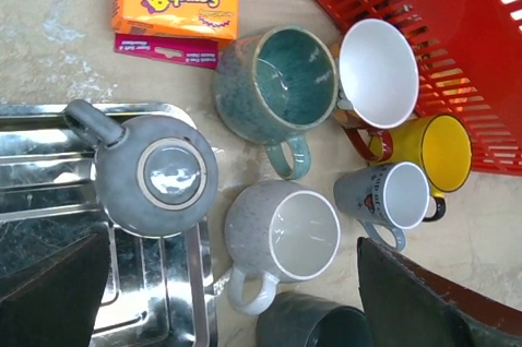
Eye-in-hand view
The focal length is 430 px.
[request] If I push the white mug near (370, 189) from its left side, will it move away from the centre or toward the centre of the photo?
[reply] Away from the centre
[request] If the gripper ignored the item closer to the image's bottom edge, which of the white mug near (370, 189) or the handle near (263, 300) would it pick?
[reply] The white mug
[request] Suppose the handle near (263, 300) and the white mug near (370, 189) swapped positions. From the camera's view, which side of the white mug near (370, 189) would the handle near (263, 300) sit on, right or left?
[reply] Right
